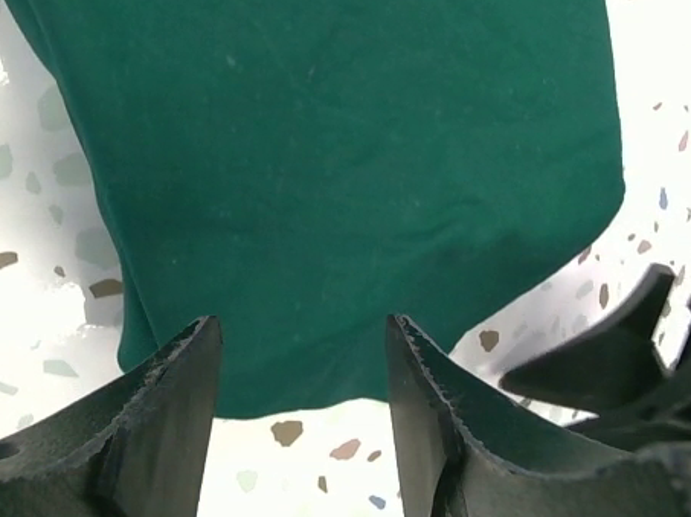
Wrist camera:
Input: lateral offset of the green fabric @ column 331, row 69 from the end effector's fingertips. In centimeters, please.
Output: 0.7 cm to the right
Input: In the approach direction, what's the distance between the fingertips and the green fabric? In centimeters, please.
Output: 11.8 cm
